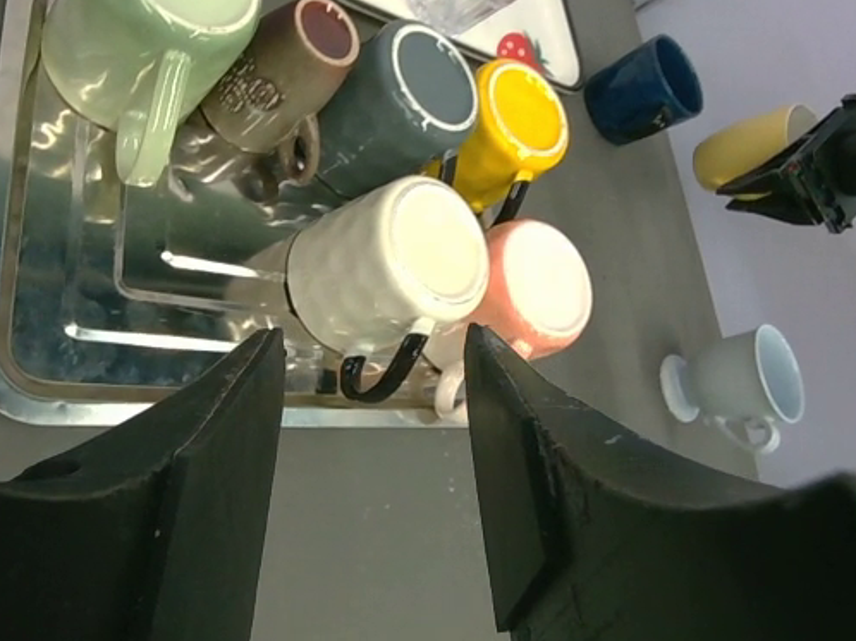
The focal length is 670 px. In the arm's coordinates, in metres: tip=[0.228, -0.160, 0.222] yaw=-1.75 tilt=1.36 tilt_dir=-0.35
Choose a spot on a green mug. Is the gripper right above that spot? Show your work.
Green mug: pixel (155, 14)
Where the gripper would land: (81, 451)
Error right in the image ≈ -0.028 m, ignoring height (the point only appears right of the landing spot because of the viewpoint)
Error up in the image ≈ 0.169 m
Image right, in the arm's axes = (cos(yaw), sin(yaw)) = (cos(-1.75), sin(-1.75)) = (-0.178, -0.984)
Image up, in the arm's axes = (-sin(yaw), cos(yaw)) = (0.984, -0.178)
Move = error right × image right + error up × image up = -0.028 × (-0.178, -0.984) + 0.169 × (0.984, -0.178) = (0.171, -0.003) m
New position = tip + move = (0.228, -0.160) + (0.171, -0.003) = (0.399, -0.163) m
Distance to move = √(0.171² + (-0.003)²) = 0.171 m
Lined up (within 0.02 m)? 0.171 ≥ 0.02, so no
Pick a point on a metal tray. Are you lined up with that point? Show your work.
Metal tray: pixel (109, 291)
Where the gripper would land: (81, 451)
Error right in the image ≈ -0.001 m
Error up in the image ≈ 0.076 m
Image right, in the arm's axes = (cos(yaw), sin(yaw)) = (cos(-1.75), sin(-1.75)) = (-0.178, -0.984)
Image up, in the arm's axes = (-sin(yaw), cos(yaw)) = (0.984, -0.178)
Move = error right × image right + error up × image up = -0.001 × (-0.178, -0.984) + 0.076 × (0.984, -0.178) = (0.075, -0.013) m
New position = tip + move = (0.228, -0.160) + (0.075, -0.013) = (0.303, -0.173) m
Distance to move = √(0.075² + (-0.013)²) = 0.076 m
Lined up (within 0.02 m)? 0.076 ≥ 0.02, so no
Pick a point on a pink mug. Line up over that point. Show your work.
Pink mug: pixel (537, 303)
Where the gripper would land: (81, 451)
Error right in the image ≈ 0.212 m
Error up in the image ≈ 0.093 m
Image right, in the arm's axes = (cos(yaw), sin(yaw)) = (cos(-1.75), sin(-1.75)) = (-0.178, -0.984)
Image up, in the arm's axes = (-sin(yaw), cos(yaw)) = (0.984, -0.178)
Move = error right × image right + error up × image up = 0.212 × (-0.178, -0.984) + 0.093 × (0.984, -0.178) = (0.054, -0.225) m
New position = tip + move = (0.228, -0.160) + (0.054, -0.225) = (0.282, -0.385) m
Distance to move = √(0.054² + (-0.225)²) = 0.231 m
Lined up before moving (within 0.02 m)? 0.231 ≥ 0.02, so no
